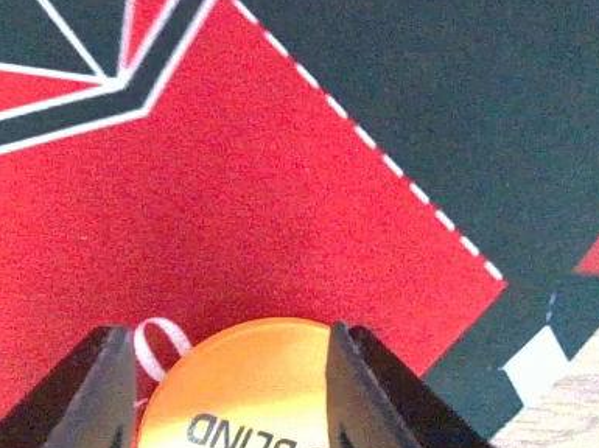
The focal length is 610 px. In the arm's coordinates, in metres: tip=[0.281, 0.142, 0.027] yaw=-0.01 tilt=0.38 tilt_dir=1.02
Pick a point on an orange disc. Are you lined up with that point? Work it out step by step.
Orange disc: at (234, 439)
Where the gripper would land: (220, 341)
Error right in the image ~ 0.002 m
Error up in the image ~ -0.017 m
Image right, in the arm's axes = (cos(yaw), sin(yaw)) = (cos(-0.01), sin(-0.01)) = (1.000, -0.010)
Image up, in the arm's axes = (-sin(yaw), cos(yaw)) = (0.010, 1.000)
Move = error right * image right + error up * image up = 0.002 * (1.000, -0.010) + (-0.017) * (0.010, 1.000) = (0.002, -0.017) m
New position = tip + move = (0.281, 0.142) + (0.002, -0.017) = (0.283, 0.125) m
Length of the move = sqrt(0.002**2 + (-0.017)**2) = 0.017 m
Lined up (within 0.02 m)? 0.017 < 0.02, so yes
